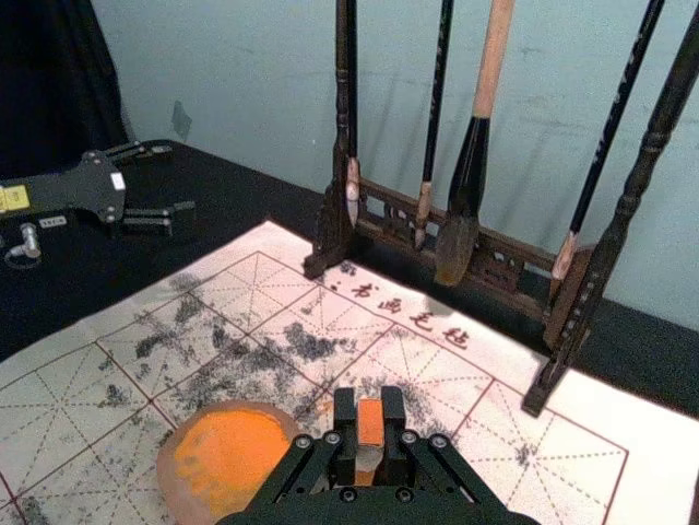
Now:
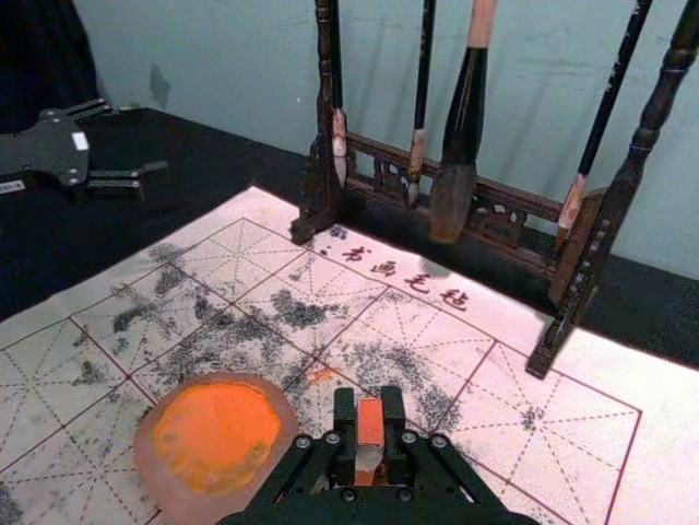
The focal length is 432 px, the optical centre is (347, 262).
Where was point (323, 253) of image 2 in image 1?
[334, 288]
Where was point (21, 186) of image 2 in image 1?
[63, 221]
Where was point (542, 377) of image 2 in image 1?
[536, 416]
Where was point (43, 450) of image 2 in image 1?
[70, 468]
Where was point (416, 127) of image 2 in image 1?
[424, 179]
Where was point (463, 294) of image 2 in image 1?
[464, 333]
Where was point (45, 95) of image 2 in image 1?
[74, 126]
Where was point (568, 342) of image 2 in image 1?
[561, 383]
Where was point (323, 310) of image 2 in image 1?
[333, 343]
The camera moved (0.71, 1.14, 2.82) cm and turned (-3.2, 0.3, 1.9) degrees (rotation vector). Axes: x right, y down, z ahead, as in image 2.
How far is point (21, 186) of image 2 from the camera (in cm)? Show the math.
Match in image 1: (63, 221)
Lens distortion: small
With the camera's turn undone = (63, 221) rotated by (3.2, -0.3, -1.9) degrees = (56, 206)
Parallax in x = 56 - 21 = 35 px
Pixels from centre = 56 - 347 = -291 px
Depth = (focal length * move right - pixels from centre * move ahead) / parallax = (432 * 0.71 - (-291) * 2.82) / 35 = (306.72 - (-820.62)) / 35 = 1127.34 / 35 = 32.2 cm
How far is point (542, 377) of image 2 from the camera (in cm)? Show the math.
Match in image 1: (536, 416)
Lens distortion: small
With the camera's turn undone = (536, 416) rotated by (3.2, -0.3, -1.9) degrees = (535, 383)
Parallax in x = 535 - 542 = -7 px, too small to triangulate
Depth by eye: about 30.1 cm
